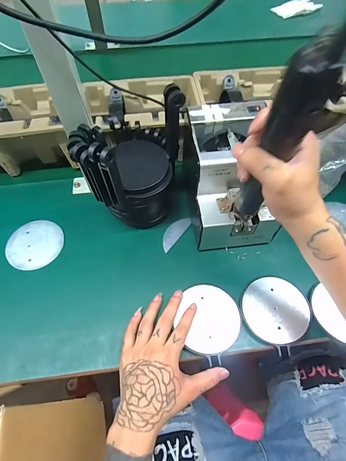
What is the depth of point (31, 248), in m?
0.459
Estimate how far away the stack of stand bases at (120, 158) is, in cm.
41.4
